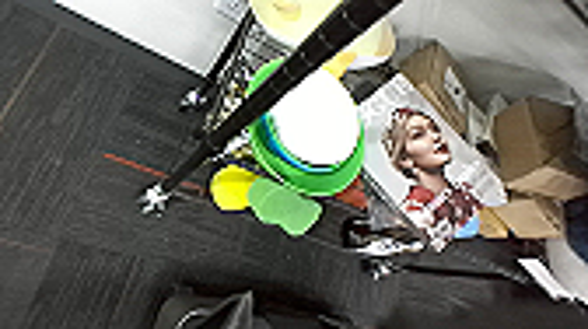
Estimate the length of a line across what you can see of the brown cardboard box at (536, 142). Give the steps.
Real span: about 19.1 cm
Opposite edges: (528, 98), (546, 194)
Span in pixels = sqrt((546 - 528)^2 + (194 - 98)^2) = 98 px
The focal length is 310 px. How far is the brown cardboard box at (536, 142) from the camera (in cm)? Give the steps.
Distance = focal length * real span / span in pixels = 310 * 19.1 / 98 = 60.4 cm
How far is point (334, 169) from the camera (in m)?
0.470
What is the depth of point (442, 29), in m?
0.659
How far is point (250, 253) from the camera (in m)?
1.049
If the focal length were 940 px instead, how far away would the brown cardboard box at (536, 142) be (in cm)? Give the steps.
Distance = focal length * real span / span in pixels = 940 * 19.1 / 98 = 183.2 cm
